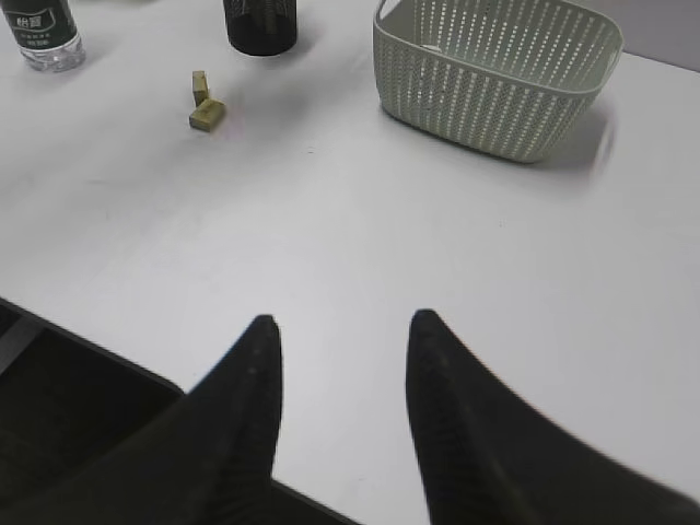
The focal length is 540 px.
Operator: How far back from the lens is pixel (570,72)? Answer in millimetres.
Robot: 537 mm
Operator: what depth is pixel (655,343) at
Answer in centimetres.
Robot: 38.4 cm
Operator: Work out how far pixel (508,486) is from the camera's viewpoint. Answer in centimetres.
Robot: 6.1 cm
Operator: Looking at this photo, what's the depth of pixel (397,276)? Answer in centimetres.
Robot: 41.0 cm
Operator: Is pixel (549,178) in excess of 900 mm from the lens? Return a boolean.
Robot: False
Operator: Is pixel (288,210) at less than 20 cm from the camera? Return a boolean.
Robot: False
